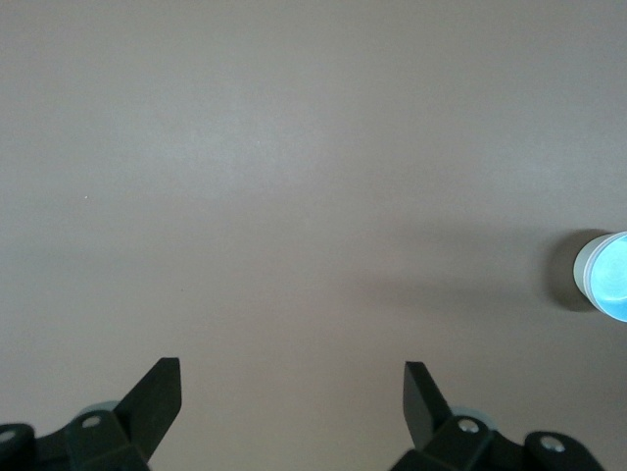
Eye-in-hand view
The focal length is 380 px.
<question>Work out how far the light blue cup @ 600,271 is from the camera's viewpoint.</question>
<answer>0.52m</answer>
